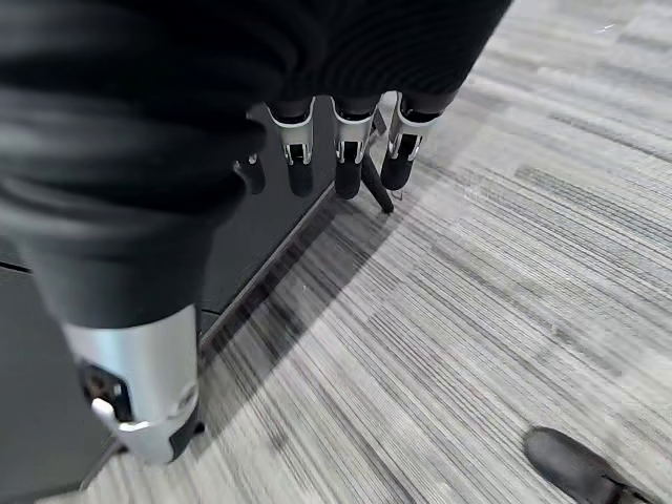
Of pixel [395, 76] and pixel [372, 315], the camera is closer to pixel [395, 76].
Of pixel [481, 24] and pixel [386, 326], the one sitting further away is pixel [386, 326].
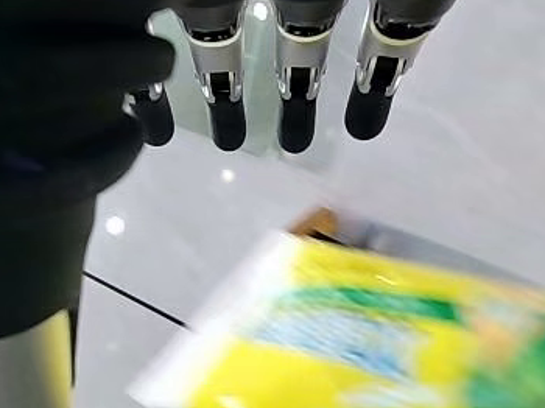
Of pixel [145, 17] and pixel [212, 70], the camera is closer to pixel [145, 17].
Of pixel [137, 33] and pixel [346, 11], the one sitting further away is pixel [346, 11].
